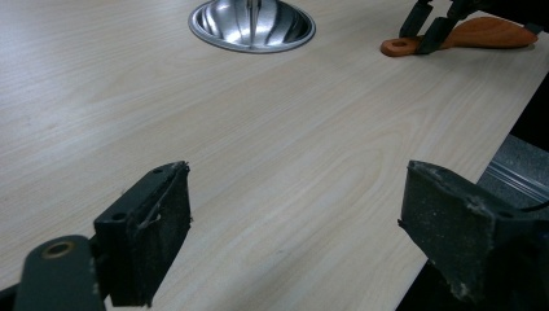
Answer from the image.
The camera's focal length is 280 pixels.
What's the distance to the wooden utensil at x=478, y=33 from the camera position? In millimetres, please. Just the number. 336
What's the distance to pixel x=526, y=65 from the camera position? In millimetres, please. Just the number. 327
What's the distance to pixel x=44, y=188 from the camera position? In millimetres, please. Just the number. 162
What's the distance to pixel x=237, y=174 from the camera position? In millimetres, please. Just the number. 183
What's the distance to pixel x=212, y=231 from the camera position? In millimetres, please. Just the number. 155
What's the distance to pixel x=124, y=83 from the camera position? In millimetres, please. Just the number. 234
